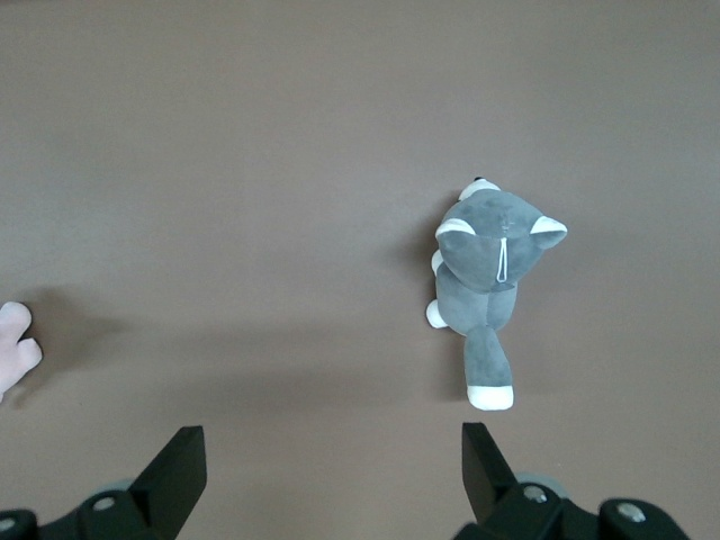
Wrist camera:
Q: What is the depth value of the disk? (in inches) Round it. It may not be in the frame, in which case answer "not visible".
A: not visible
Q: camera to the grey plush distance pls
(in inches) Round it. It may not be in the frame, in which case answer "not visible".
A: In this image, the depth of the grey plush is roughly 19 inches.
